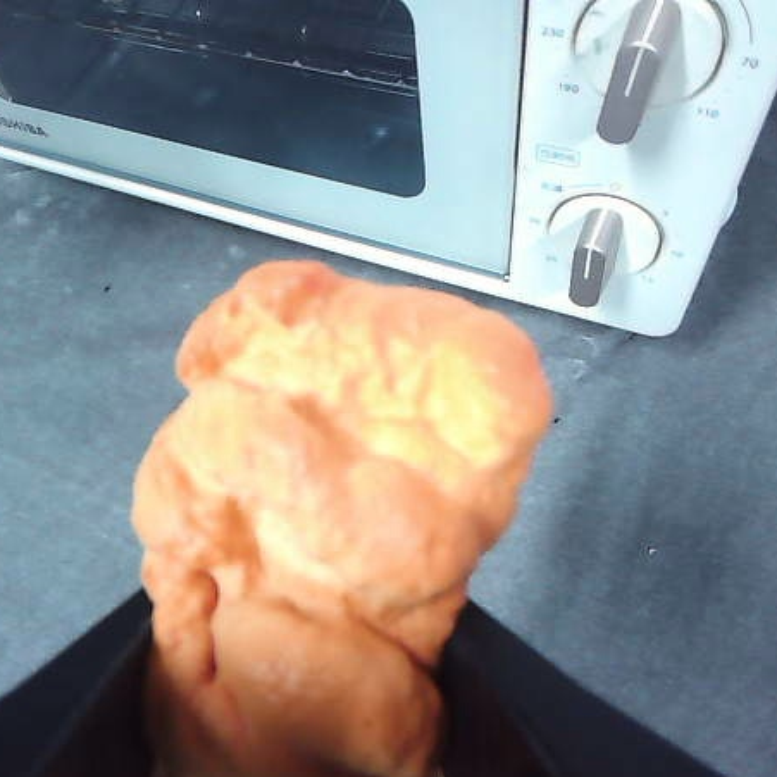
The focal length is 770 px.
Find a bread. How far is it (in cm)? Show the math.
Location: (326, 486)
Edges: (134, 516), (466, 599)
Size in the image = sqrt((466 - 134)^2 + (599 - 516)^2) = 342 px
Actual size ≈ 4.3 cm
Distance = focal length * actual size / size in the image = 770 * 4.3 / 342 = 9.7 cm
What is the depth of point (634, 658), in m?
0.273
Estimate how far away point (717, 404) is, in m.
0.310
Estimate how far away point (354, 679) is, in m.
0.084
